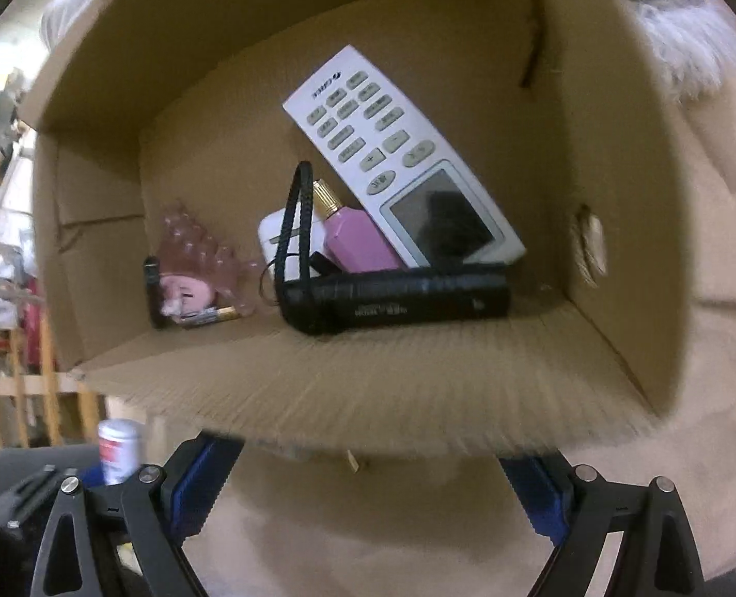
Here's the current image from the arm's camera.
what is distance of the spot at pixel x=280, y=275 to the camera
11.7 centimetres
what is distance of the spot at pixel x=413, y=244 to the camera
12.3 centimetres
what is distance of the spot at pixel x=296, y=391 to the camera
8.4 centimetres
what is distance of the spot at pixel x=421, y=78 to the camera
12.1 centimetres
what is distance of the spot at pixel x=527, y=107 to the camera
10.6 centimetres
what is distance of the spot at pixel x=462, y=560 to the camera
11.1 centimetres
